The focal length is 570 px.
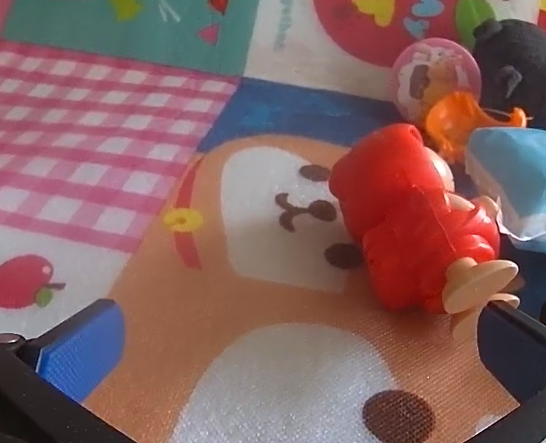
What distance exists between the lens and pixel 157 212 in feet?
0.803

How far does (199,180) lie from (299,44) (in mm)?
155

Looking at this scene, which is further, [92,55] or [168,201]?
[92,55]

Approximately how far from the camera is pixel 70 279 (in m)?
0.205

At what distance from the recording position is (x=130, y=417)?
0.522 ft

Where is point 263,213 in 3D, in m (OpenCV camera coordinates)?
(-0.004, -0.003, 0.250)

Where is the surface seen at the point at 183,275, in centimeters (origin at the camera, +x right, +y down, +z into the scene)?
(-3.4, 2.1, 21.3)

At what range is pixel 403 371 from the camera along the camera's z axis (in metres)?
0.182

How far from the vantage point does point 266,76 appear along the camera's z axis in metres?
0.375

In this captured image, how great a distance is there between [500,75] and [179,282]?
20.5 cm

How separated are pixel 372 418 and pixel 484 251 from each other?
65mm

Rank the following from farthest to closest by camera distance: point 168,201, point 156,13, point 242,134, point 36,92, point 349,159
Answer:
point 156,13
point 36,92
point 242,134
point 168,201
point 349,159

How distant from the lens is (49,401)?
0.259 ft

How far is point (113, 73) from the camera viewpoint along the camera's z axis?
14.57 inches

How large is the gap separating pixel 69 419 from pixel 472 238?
0.466ft

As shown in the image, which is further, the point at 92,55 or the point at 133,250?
the point at 92,55

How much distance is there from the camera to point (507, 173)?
0.213 metres

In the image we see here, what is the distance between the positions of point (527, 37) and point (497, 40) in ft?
0.061

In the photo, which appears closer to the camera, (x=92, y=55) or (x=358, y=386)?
(x=358, y=386)

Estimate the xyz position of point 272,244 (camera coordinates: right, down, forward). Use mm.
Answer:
(0, 9, 233)

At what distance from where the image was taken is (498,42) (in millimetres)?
306

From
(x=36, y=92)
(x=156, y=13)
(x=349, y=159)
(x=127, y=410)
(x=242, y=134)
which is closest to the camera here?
(x=127, y=410)

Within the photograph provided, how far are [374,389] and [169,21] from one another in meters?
0.300
